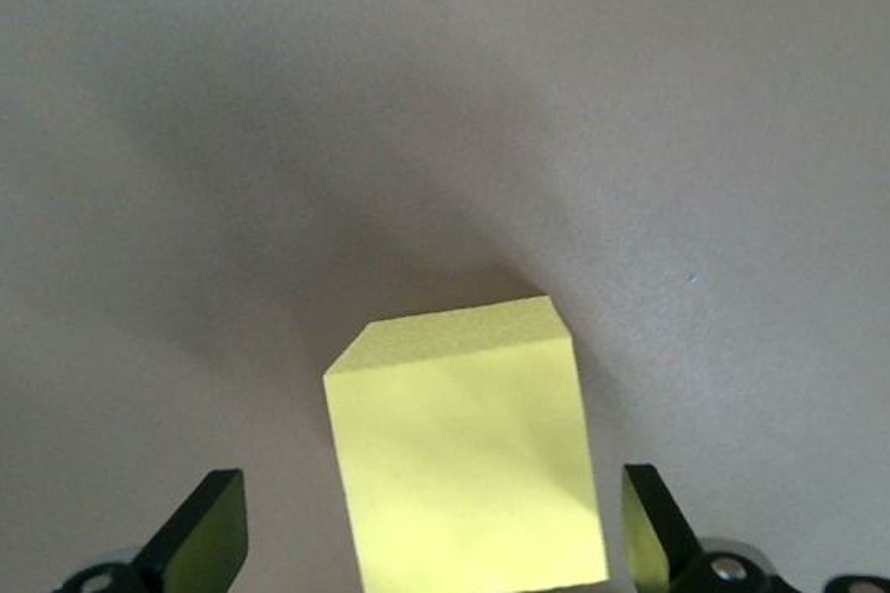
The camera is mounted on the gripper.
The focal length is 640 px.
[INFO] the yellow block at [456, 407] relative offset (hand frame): right: 0.6 cm, up: 2.2 cm and back: 0.8 cm
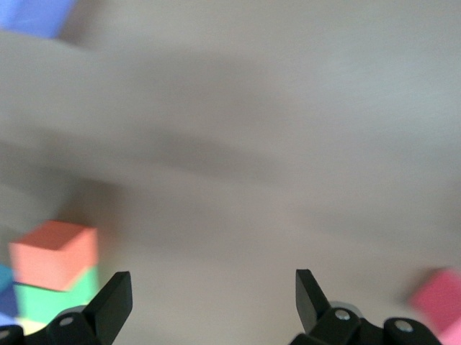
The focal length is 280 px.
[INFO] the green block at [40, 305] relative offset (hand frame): left: 23.3 cm, down: 13.0 cm and forward: 17.8 cm
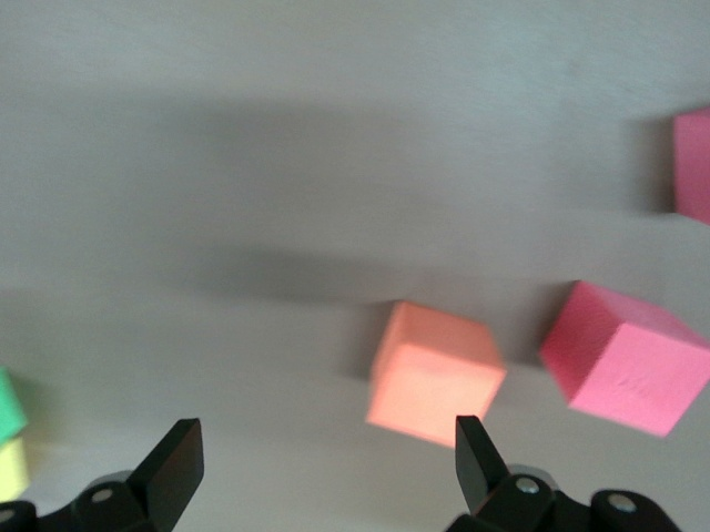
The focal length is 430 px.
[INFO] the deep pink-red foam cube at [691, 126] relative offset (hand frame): right: 19.4 cm, up: 12.8 cm and forward: 8.2 cm
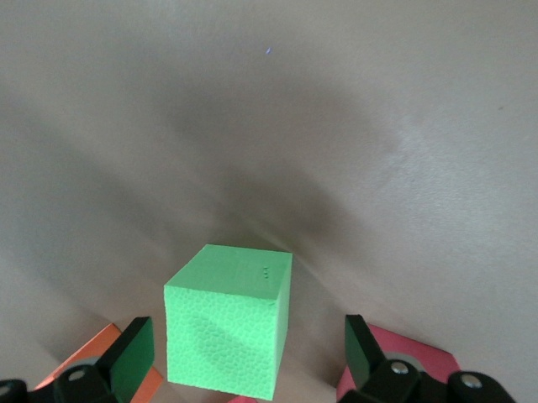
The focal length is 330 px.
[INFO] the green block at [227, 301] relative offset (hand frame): left: 1.1 cm, up: 1.2 cm and back: 0.4 cm
